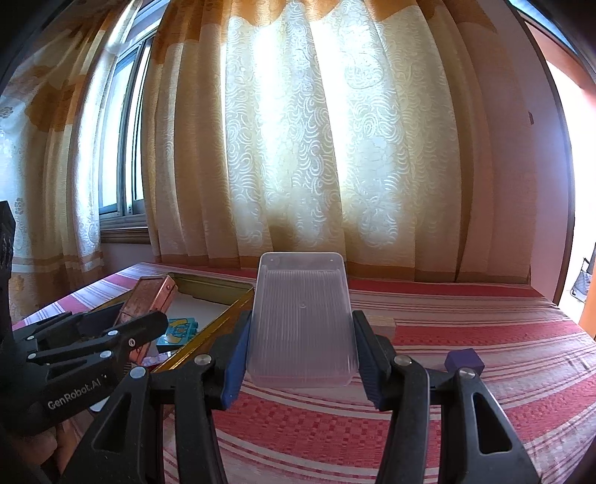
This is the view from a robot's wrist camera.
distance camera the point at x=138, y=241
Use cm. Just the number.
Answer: 69.6
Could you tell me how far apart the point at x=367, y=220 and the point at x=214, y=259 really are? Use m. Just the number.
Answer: 0.386
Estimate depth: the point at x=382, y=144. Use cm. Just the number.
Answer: 38.6
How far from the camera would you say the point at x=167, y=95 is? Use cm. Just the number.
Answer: 43.3
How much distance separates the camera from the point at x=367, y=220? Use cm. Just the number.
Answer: 45.6
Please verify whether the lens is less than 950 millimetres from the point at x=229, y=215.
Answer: Yes.
